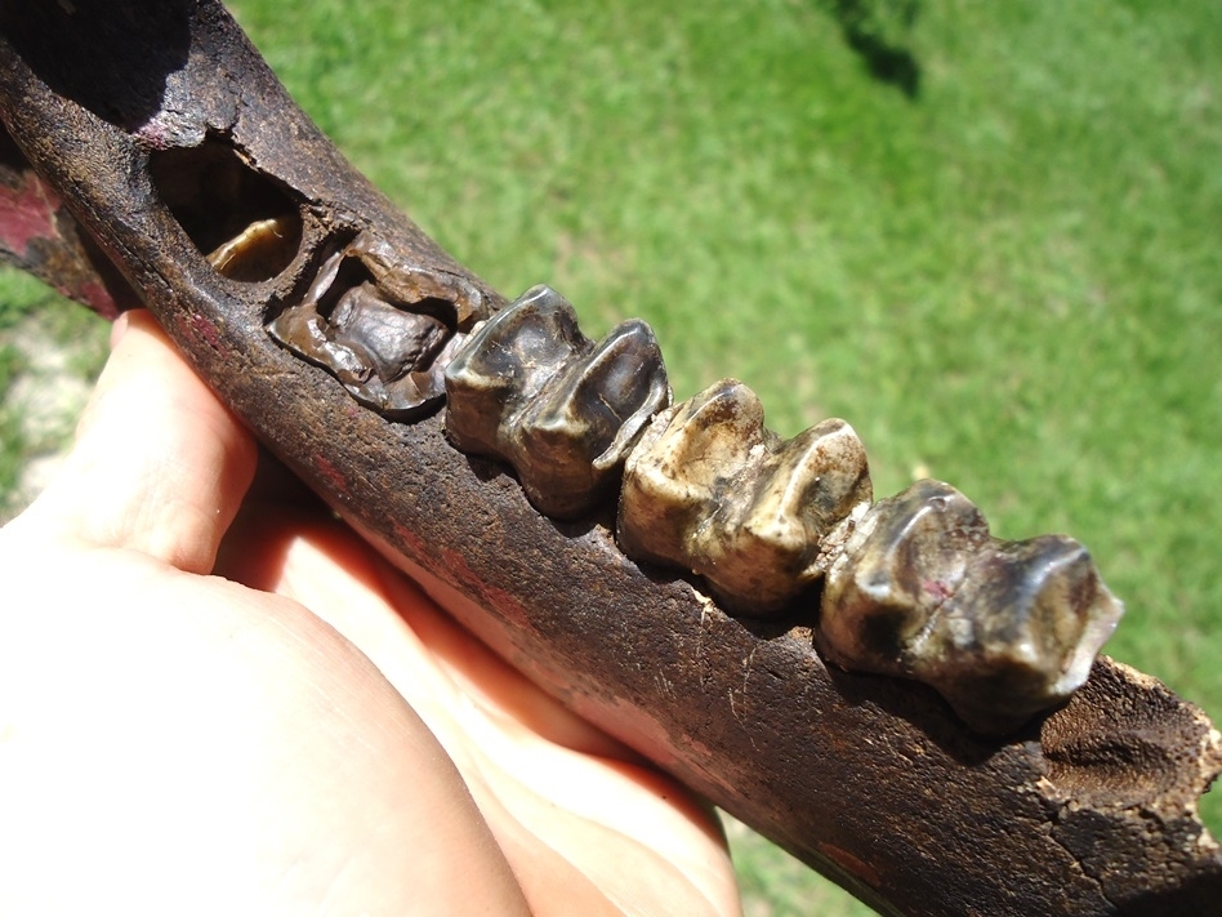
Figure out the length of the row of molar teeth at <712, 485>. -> 88 millimetres.
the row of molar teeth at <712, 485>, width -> 17 millimetres.
